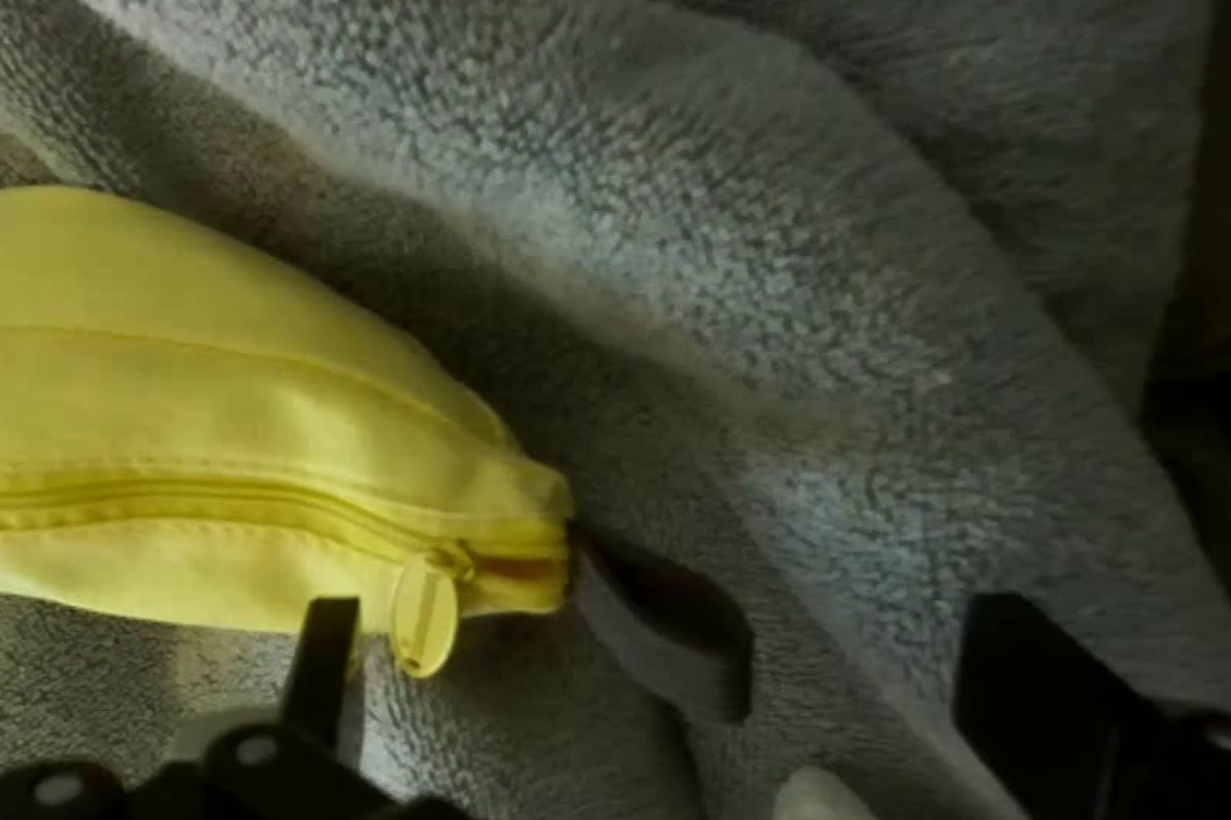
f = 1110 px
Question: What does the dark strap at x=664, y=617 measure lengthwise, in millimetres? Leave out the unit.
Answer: 32

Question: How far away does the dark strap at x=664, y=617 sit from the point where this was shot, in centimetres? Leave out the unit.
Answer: 15.7

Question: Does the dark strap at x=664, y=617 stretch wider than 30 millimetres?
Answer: No

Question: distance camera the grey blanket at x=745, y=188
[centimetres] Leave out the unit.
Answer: 15.1

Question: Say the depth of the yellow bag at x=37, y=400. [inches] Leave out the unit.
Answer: 7.4

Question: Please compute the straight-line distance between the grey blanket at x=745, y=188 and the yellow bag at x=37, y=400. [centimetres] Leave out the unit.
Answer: 11.9

